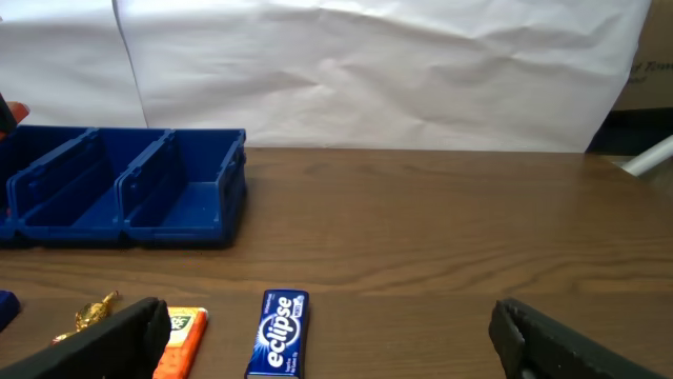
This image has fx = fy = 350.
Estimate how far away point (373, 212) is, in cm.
45.1
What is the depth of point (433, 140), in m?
0.62
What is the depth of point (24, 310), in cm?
29.7
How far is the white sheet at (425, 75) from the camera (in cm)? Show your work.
Real size ≈ 81.0 cm
Endpoints: (137, 75), (627, 75)
Apparent size = 627 − 137 = 490 px
Depth = focal length × real size / apparent size = 350 × 81.0 / 490 = 57.9 cm
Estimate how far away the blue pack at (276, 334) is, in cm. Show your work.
Real size ≈ 3.7 cm
Endpoints: (256, 332), (305, 337)
Apparent size = √((305 − 256)² + (337 − 332)²) = 49 px
Depth = focal length × real size / apparent size = 350 × 3.7 / 49 = 26.4 cm
